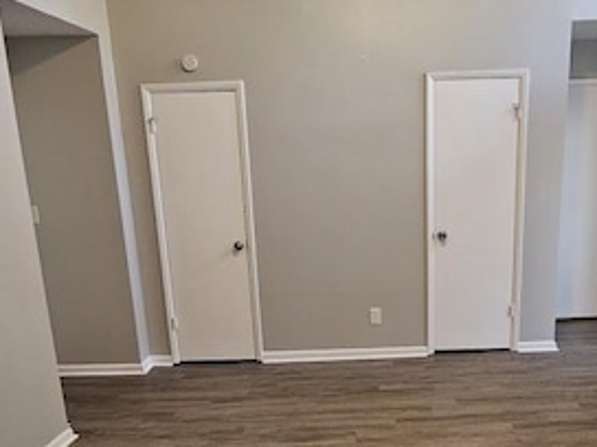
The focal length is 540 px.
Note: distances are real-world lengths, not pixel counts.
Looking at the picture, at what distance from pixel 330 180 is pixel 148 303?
5.49 ft

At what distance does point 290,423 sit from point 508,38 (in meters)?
2.94

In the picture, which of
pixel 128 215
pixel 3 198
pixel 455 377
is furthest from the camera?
pixel 128 215

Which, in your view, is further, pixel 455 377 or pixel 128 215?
pixel 128 215

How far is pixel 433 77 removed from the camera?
384 cm

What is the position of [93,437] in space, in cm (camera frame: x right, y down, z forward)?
(-113, 124, 313)

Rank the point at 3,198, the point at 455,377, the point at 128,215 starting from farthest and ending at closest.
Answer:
the point at 128,215 → the point at 455,377 → the point at 3,198

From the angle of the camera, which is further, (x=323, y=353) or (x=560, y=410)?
(x=323, y=353)

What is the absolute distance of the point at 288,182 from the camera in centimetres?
403

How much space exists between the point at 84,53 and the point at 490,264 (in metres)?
3.09

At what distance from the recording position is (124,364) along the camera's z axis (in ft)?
13.5

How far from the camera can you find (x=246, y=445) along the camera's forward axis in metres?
2.83

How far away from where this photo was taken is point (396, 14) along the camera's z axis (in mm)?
3853

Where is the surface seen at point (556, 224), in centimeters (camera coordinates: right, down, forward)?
(194, 2, 380)

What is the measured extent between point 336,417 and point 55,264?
231cm

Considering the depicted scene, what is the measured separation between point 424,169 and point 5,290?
264cm

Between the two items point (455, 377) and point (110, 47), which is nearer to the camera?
point (455, 377)

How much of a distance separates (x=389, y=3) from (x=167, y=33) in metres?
1.51

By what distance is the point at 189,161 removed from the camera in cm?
414

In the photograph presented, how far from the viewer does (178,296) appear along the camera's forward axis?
426 centimetres

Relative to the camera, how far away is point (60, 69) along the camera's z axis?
3992 millimetres

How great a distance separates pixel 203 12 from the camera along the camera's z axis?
4.03 meters

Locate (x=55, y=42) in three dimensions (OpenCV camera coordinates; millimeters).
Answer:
(-1481, -1091, 3963)
